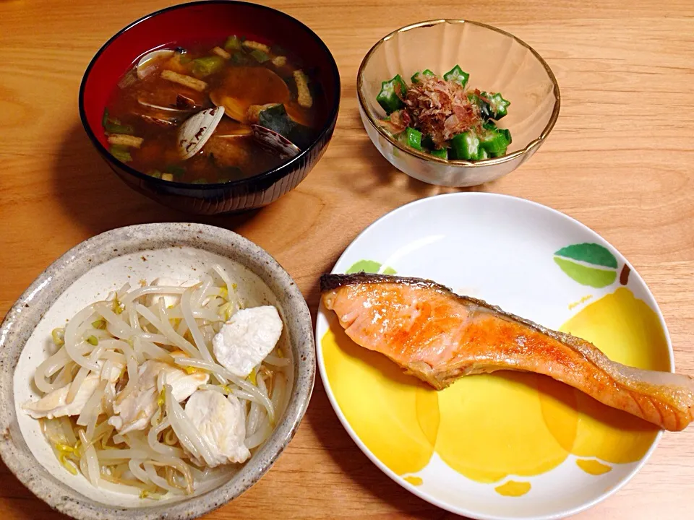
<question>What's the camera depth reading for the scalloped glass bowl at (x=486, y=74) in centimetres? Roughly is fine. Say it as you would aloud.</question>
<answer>Forty-five centimetres.</answer>
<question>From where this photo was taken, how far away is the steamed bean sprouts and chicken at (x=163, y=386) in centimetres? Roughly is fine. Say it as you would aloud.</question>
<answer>Thirty-two centimetres.</answer>
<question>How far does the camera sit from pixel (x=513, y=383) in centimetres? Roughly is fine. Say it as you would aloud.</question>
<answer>Thirty-six centimetres.</answer>
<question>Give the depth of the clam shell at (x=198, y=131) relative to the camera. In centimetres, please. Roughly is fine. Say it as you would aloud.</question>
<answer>Thirty-eight centimetres.</answer>
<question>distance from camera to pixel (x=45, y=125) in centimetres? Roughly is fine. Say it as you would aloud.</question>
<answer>Forty-four centimetres.</answer>
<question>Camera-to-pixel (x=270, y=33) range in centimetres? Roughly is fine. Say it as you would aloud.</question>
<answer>Forty-one centimetres.</answer>
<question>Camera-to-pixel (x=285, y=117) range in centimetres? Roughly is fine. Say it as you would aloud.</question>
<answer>Thirty-nine centimetres.</answer>
